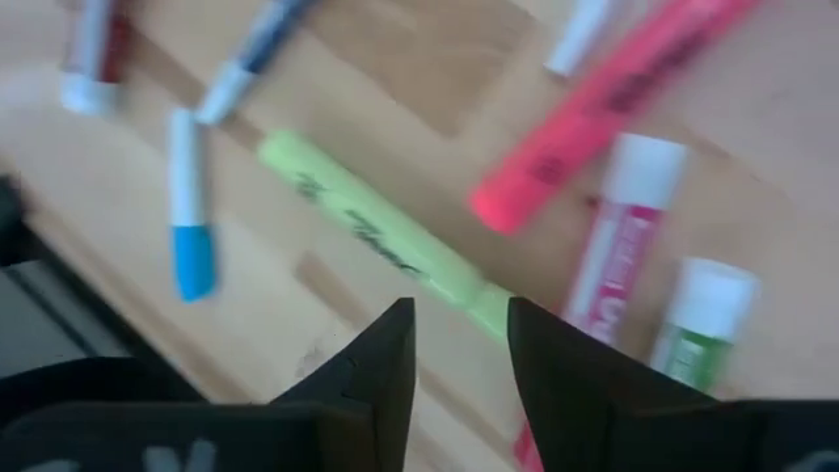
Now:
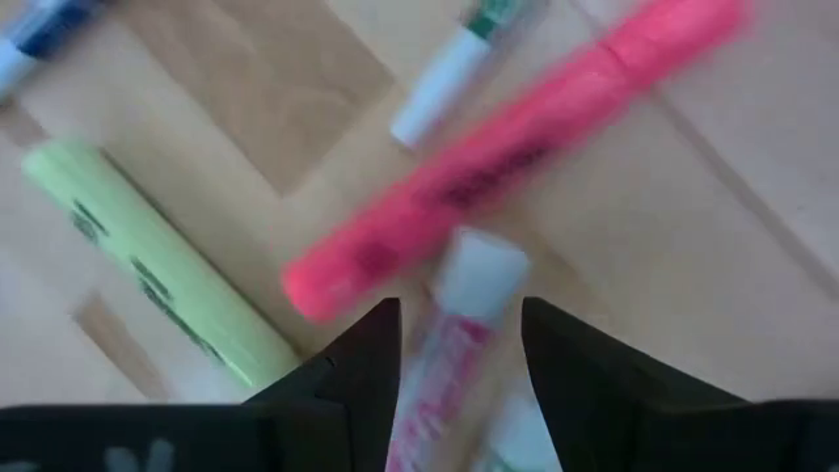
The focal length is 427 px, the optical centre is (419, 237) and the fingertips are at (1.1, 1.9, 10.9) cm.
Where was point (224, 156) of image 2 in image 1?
[399, 119]
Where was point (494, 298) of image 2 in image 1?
[661, 184]
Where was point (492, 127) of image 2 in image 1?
[643, 38]
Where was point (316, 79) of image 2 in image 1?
[470, 39]
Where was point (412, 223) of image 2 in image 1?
[584, 133]
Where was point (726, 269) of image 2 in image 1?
out of view
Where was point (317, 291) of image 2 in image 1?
[503, 208]
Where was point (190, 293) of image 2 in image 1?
[393, 228]
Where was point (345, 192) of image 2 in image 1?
[505, 126]
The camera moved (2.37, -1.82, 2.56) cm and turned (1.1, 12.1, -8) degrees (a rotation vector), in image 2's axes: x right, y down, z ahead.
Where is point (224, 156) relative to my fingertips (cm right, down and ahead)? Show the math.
Same point in image 1: (399, 119)
Lens distortion: small
Corrected for the turn = (399, 119) rotated by (-1.1, -12.1, 8) degrees = (324, 116)
Shift in x = 324 - 224 = 100 px
Pixels from centre = 324 - 419 = -95 px
Depth = (focal length · move right - pixels from centre · move ahead) / shift = (427 · 2.37 - (-95) · 2.56) / 100 = (1011.99 - (-243.2)) / 100 = 1255.19 / 100 = 12.6 cm
Right of the camera = (x - centre x) · depth / focal length = (224 - 419) · 12.6 / 427 = -5.8 cm
Down from the camera = (y - centre y) · depth / focal length = (156 - 237) · 12.6 / 427 = -2.4 cm
Offset = (right, down, depth) - fingertips = (-5.8, -2.4, 12.6) - (1.1, 1.9, 10.9) = (-6.9, -4.3, 1.7) cm
Between the fingers? no
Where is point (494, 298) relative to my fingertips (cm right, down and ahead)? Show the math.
Same point in image 1: (661, 184)
Lens distortion: small
Corrected for the turn = (661, 184) rotated by (-1.1, -12.1, 8) degrees = (557, 222)
Shift in y = 222 - 298 = -76 px
Pixels from centre = 222 - 237 = -15 px
Depth = (focal length · move down - pixels from centre · move ahead) / shift = (427 · (-1.82) - (-15) · 2.56) / (-76) = (-777.14 - (-38.4)) / (-76) = -738.74 / (-76) = 9.7 cm
Right of the camera = (x - centre x) · depth / focal length = (494 - 419) · 9.7 / 427 = 1.7 cm
Down from the camera = (y - centre y) · depth / focal length = (298 - 237) · 9.7 / 427 = 1.4 cm
Offset = (right, down, depth) - fingertips = (1.7, 1.4, 9.7) - (1.1, 1.9, 10.9) = (0.6, -0.5, -1.2) cm
Between the fingers? yes
